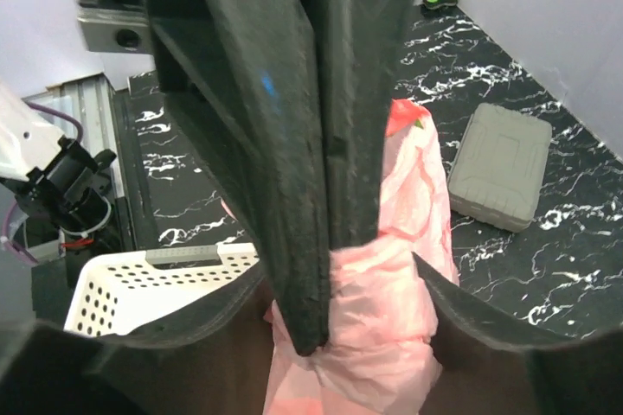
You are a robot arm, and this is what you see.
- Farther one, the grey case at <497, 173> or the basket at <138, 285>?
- The grey case is more distant.
